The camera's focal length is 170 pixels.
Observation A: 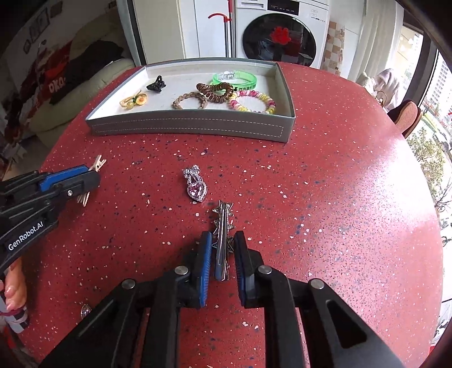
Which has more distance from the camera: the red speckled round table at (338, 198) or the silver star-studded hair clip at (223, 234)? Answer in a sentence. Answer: Of the silver star-studded hair clip at (223, 234) and the red speckled round table at (338, 198), the more distant from the viewpoint is the red speckled round table.
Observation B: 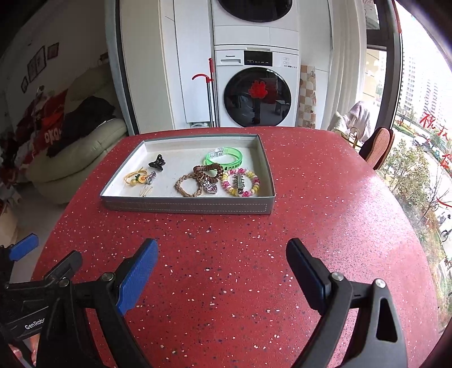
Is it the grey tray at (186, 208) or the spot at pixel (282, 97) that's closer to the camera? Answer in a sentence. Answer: Between the grey tray at (186, 208) and the spot at pixel (282, 97), the lens is nearest to the grey tray at (186, 208).
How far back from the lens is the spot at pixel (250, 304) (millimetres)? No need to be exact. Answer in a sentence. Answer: From where the picture was taken, the spot at pixel (250, 304) is about 162 mm away.
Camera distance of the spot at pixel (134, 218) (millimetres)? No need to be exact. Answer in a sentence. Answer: The distance between the lens and the spot at pixel (134, 218) is 263 mm.
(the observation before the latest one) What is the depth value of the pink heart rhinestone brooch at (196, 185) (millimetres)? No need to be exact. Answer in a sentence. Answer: The camera sees the pink heart rhinestone brooch at (196, 185) at a depth of 153 mm.
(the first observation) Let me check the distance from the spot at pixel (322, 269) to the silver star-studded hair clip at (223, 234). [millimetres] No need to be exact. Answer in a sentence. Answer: Measured point to point, the spot at pixel (322, 269) and the silver star-studded hair clip at (223, 234) are 90 mm apart.
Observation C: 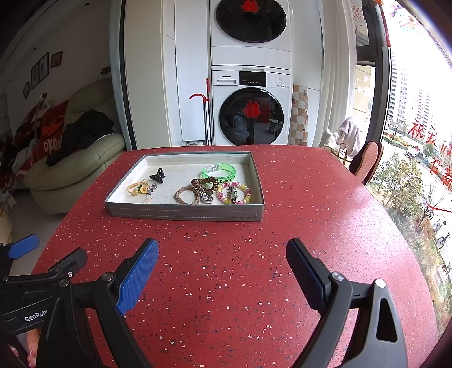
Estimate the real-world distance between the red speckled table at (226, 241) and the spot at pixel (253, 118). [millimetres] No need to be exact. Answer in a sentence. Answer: The estimated distance from the spot at pixel (253, 118) to the red speckled table at (226, 241) is 1182 mm.
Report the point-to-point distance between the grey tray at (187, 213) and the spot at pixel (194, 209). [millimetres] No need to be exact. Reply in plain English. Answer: Straight-line distance, the grey tray at (187, 213) to the spot at pixel (194, 209): 16 mm.
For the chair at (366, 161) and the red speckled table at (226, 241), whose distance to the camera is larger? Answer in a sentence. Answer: In this photo, of the chair at (366, 161) and the red speckled table at (226, 241), the more distant one is the chair.
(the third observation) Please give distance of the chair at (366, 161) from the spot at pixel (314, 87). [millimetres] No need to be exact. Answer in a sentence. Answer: The actual distance between the chair at (366, 161) and the spot at pixel (314, 87) is close to 947 mm.
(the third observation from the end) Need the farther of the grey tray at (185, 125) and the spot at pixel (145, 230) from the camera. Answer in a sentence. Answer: Of the pair the grey tray at (185, 125) and the spot at pixel (145, 230), the one farther out is the grey tray at (185, 125).
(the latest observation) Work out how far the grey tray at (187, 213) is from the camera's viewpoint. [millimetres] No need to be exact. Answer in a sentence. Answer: In camera coordinates, the grey tray at (187, 213) has a depth of 280 mm.
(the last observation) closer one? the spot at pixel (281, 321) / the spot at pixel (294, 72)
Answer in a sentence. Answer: Comparing the spot at pixel (281, 321) with the spot at pixel (294, 72), the nearer to the camera is the spot at pixel (281, 321).
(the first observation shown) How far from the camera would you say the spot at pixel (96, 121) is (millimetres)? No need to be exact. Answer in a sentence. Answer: The distance from the camera to the spot at pixel (96, 121) is 189 mm.
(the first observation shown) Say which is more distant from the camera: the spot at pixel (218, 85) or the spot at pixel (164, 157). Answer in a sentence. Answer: Comparing how far the spot at pixel (218, 85) and the spot at pixel (164, 157) are from the camera, the farther is the spot at pixel (218, 85).
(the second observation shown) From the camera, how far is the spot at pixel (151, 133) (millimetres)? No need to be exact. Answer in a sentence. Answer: The camera sees the spot at pixel (151, 133) at a depth of 532 mm.
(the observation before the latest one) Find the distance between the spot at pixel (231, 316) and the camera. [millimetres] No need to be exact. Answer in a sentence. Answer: In camera coordinates, the spot at pixel (231, 316) has a depth of 153 mm.
